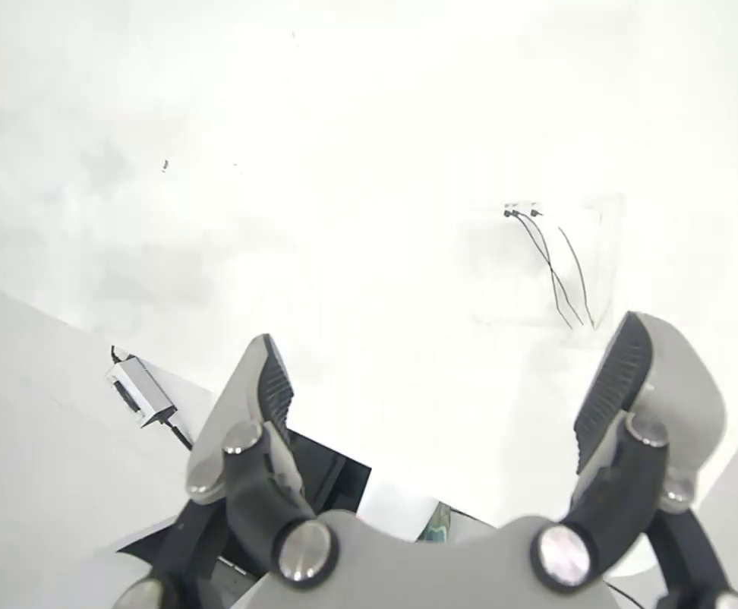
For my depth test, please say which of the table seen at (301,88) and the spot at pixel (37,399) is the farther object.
The spot at pixel (37,399)
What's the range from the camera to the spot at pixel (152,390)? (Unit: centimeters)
About 154.2 centimetres
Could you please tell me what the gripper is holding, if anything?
Nothing, it's empty.
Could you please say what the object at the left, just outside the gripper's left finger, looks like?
It is a small silver, box-shaped device with black parts and a dark cable.
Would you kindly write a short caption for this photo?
An open two-fingered gripper hovers above a bright white surface.
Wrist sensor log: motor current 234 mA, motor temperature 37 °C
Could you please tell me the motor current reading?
234 mA
